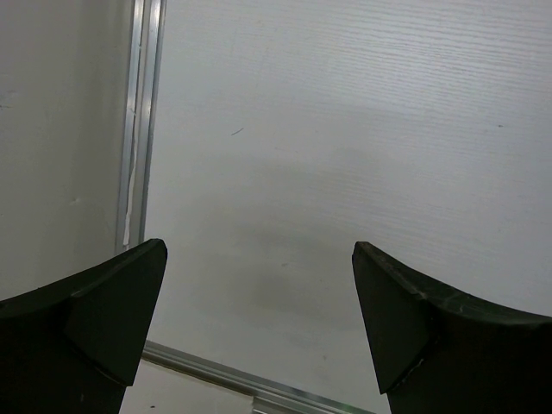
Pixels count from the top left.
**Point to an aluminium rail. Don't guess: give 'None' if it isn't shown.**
(139, 129)

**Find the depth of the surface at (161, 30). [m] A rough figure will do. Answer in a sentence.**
That's 0.32 m.

